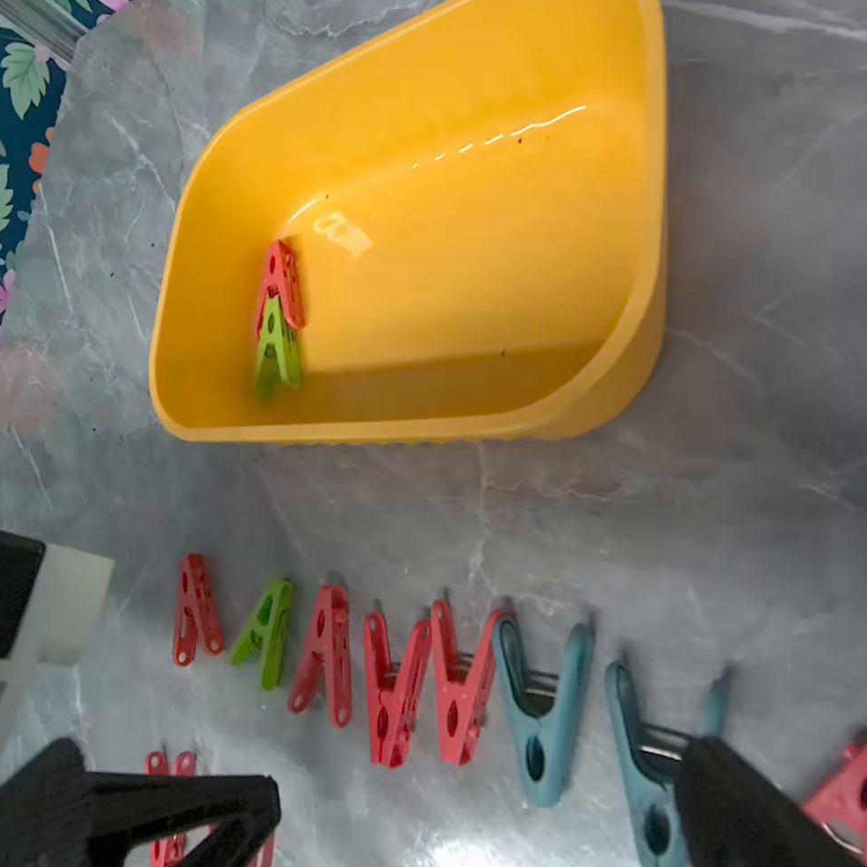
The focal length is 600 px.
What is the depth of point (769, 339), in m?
0.206
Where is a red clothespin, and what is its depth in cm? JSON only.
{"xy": [326, 659], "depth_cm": 27.3}
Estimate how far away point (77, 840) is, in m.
0.098
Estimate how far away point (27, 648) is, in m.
0.154
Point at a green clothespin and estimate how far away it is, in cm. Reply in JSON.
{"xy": [278, 344], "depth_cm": 33.2}
